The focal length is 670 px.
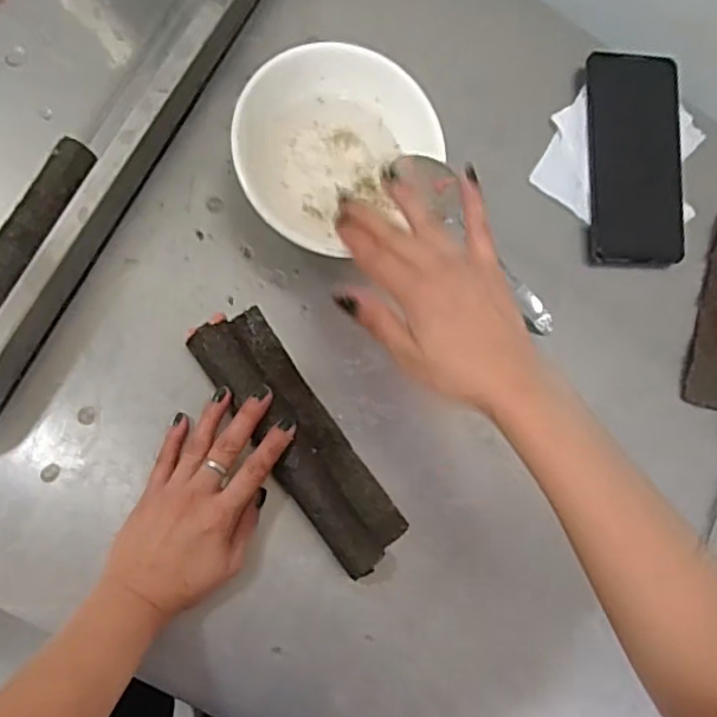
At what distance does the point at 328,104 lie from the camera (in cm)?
51.4

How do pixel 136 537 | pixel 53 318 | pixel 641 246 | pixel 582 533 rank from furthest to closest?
1. pixel 641 246
2. pixel 53 318
3. pixel 136 537
4. pixel 582 533

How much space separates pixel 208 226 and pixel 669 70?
39.0cm

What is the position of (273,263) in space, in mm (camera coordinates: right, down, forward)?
(-64, -66, 503)

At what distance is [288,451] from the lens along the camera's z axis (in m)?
0.449

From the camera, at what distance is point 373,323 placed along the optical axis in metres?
0.397

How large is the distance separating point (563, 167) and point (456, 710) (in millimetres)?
426

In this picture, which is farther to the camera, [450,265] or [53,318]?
[53,318]

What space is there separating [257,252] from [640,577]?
33.1 cm

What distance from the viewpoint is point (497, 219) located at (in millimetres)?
562

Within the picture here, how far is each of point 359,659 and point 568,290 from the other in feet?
1.092

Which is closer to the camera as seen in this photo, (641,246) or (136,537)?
(136,537)

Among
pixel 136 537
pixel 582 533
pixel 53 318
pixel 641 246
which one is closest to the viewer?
pixel 582 533

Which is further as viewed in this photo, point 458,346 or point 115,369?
point 115,369

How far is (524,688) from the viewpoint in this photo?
1.554 feet

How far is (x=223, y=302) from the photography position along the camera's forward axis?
19.13 inches

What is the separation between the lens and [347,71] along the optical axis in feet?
1.667

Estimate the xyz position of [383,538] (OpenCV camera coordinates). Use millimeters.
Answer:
(18, 133, 475)

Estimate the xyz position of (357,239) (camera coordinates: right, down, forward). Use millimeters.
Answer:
(-2, -69, 426)

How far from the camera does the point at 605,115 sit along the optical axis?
0.574m

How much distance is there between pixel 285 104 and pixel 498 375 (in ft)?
0.844

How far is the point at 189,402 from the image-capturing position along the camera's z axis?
1.519 ft

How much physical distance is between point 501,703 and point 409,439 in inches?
8.12
